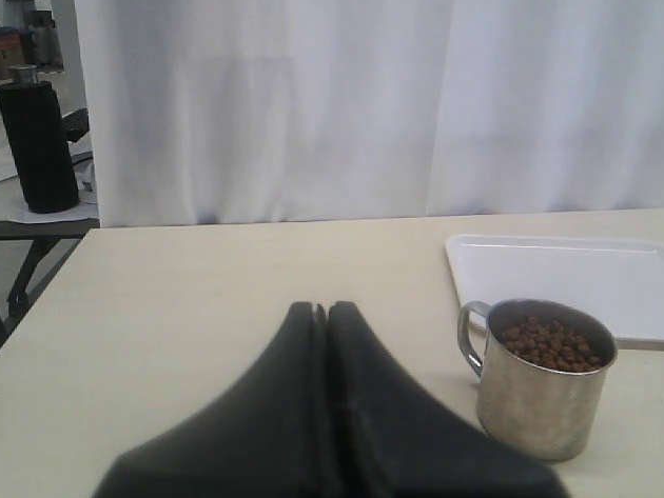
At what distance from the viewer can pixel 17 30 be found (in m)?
4.366

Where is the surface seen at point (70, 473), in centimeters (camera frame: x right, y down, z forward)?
(-17.1, 14.6, 34.9)

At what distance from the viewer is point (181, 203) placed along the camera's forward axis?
2.227 feet

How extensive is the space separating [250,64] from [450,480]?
0.606 metres

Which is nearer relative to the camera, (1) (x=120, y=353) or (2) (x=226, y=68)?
(1) (x=120, y=353)

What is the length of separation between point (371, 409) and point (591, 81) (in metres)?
0.708

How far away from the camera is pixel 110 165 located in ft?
2.113

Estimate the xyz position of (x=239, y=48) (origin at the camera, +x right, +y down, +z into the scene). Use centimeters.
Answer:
(-10.6, -23.1, 59.0)

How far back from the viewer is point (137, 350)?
18.19 inches

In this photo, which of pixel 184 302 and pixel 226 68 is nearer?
pixel 184 302

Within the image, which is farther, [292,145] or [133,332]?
[292,145]

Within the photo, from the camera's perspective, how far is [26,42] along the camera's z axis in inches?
174.21

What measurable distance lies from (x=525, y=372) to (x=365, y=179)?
0.401m

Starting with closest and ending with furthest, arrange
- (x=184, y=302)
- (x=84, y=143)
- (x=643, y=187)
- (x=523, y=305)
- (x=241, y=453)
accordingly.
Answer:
1. (x=241, y=453)
2. (x=523, y=305)
3. (x=184, y=302)
4. (x=643, y=187)
5. (x=84, y=143)

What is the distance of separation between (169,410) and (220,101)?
371mm

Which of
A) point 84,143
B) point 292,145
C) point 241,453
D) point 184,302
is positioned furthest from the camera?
point 84,143

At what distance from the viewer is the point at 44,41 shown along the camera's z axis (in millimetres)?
4448

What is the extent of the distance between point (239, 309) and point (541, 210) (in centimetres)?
46.3

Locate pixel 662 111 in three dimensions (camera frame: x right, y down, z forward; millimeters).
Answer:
(438, -183, 688)

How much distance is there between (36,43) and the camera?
4.444m

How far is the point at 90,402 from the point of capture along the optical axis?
40.5 cm

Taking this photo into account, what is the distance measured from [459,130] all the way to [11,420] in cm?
56.1

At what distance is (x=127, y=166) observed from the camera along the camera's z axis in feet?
2.121
